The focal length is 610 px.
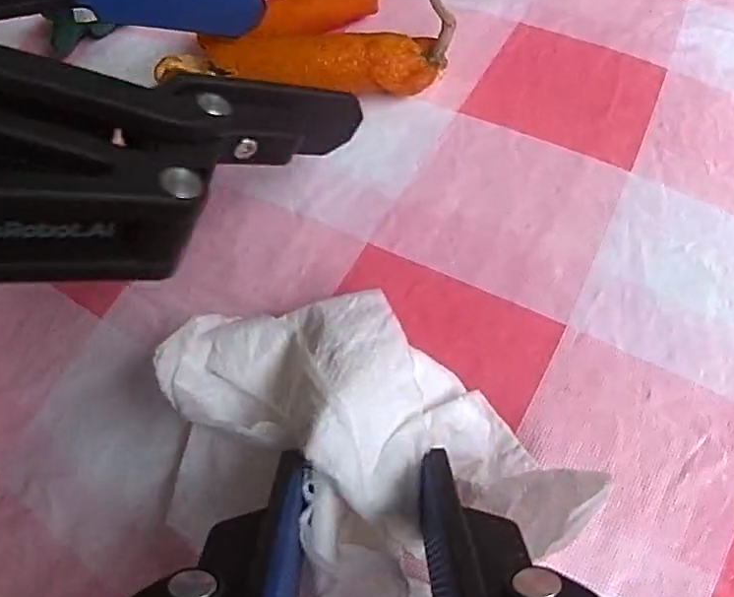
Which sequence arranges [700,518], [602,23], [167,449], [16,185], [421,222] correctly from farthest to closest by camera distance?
[602,23] > [421,222] > [167,449] > [700,518] > [16,185]

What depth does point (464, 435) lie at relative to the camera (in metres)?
0.12

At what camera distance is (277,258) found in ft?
0.53

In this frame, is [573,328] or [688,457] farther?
[573,328]

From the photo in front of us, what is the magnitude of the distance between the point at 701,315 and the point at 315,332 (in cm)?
9.4

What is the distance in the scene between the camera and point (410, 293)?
0.15 m

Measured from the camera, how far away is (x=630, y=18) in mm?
193

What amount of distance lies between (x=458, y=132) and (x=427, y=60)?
25mm

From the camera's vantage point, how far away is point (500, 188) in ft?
0.53

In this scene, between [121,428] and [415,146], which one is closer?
[121,428]

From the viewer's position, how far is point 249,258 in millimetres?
163

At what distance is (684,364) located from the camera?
12.9 centimetres

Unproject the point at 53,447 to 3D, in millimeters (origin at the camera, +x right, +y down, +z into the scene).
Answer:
(-83, 39, 142)

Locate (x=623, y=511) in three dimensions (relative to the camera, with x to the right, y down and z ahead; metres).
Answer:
(0.055, 0.045, 0.115)

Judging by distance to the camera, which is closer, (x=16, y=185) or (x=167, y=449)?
(x=16, y=185)

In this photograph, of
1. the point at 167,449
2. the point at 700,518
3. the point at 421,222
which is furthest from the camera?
the point at 421,222

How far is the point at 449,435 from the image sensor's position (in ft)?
0.40

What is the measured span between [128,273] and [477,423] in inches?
2.98

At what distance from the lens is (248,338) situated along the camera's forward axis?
13.1 cm

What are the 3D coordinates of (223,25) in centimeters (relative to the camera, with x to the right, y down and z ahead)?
(-4.4, -8.5, 17.1)

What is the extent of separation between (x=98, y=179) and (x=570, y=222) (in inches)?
4.61

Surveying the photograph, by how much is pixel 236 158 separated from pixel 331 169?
0.187 feet
